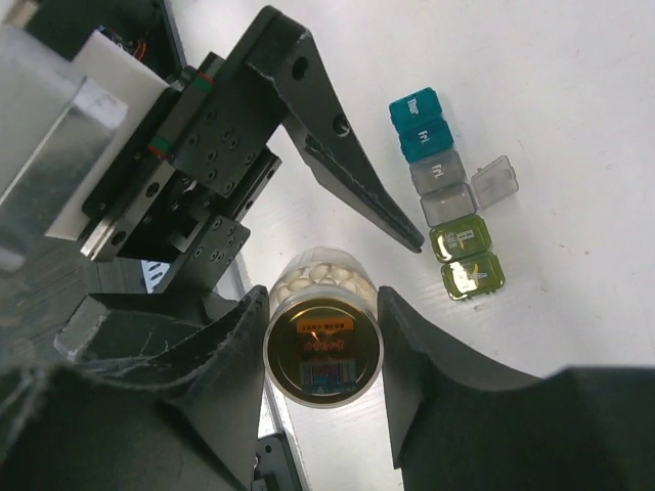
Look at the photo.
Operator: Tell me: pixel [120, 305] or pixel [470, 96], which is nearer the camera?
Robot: That's pixel [120, 305].
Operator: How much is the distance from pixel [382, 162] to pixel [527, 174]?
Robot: ~12.0 cm
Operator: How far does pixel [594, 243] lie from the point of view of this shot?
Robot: 28.8 cm, roughly.
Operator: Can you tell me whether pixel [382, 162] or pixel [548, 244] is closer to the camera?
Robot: It looks like pixel [548, 244] is nearer.
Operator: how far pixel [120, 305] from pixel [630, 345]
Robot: Roughly 31.3 cm.
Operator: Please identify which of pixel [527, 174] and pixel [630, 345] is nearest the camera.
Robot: Pixel [630, 345] is the nearer one.
